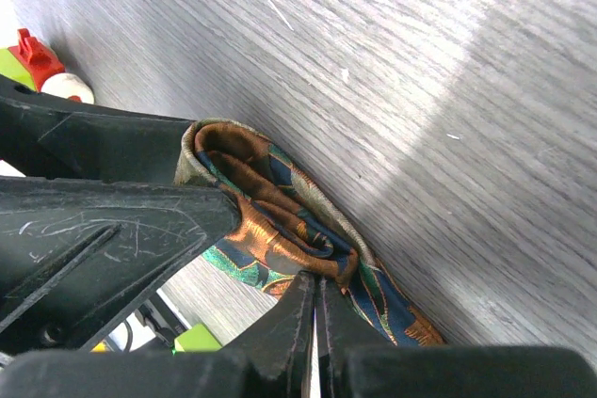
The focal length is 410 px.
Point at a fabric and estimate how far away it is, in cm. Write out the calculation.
Location: (296, 235)
Endpoints: (260, 289), (340, 213)
Apparent size = sqrt((340 - 260)**2 + (289 - 213)**2) = 110 px
Physical size ~ 4.0 cm
Distance = focal length * physical size / apparent size = 410 * 4.0 / 110 = 14.9 cm
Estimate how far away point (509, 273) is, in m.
0.11
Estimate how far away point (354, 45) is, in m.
0.11
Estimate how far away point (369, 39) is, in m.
0.11
